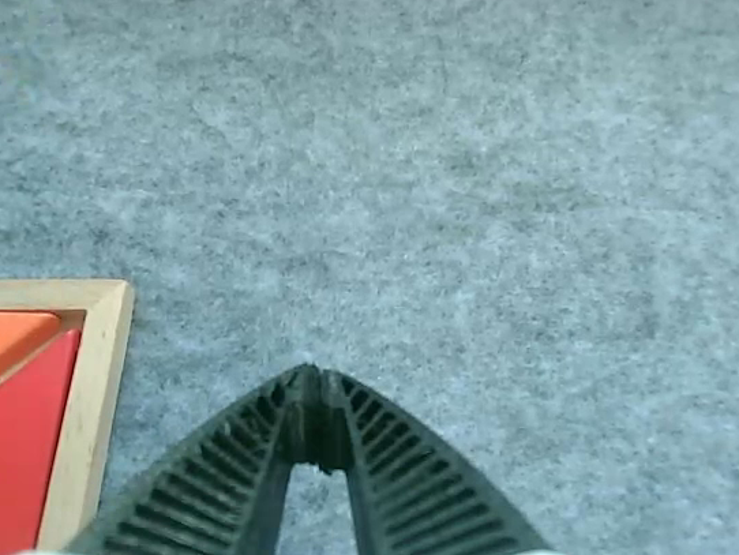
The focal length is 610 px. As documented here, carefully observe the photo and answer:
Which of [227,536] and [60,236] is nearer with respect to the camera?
[227,536]

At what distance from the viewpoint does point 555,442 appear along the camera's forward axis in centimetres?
16.3

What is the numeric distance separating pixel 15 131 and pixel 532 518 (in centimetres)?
20.1

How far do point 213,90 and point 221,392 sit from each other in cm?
10.8

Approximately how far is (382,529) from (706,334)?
13.3cm

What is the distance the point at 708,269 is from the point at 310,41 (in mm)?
153

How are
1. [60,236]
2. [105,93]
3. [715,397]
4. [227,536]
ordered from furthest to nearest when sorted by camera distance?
1. [105,93]
2. [60,236]
3. [715,397]
4. [227,536]

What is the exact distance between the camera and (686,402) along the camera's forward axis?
0.167 metres

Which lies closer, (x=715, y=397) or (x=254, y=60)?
(x=715, y=397)

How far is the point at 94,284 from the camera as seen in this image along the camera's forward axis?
174 millimetres

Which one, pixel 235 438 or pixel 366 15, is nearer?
pixel 235 438

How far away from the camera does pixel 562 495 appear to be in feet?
0.519

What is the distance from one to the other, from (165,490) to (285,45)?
17.9 centimetres

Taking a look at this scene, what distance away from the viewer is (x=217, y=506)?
85 mm

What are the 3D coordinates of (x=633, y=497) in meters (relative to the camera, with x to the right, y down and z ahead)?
(0.066, 0.055, 0.158)

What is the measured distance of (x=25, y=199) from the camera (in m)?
0.195

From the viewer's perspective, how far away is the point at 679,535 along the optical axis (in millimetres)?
154

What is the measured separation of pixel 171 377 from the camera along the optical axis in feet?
0.561

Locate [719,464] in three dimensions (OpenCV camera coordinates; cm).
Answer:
(9.0, 4.8, 16.1)

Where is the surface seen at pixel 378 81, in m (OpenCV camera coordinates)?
(0.003, -0.069, 0.215)

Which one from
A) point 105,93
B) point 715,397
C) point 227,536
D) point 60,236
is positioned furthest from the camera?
point 105,93

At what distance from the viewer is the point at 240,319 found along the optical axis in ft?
0.583

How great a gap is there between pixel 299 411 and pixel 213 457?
0.069 ft
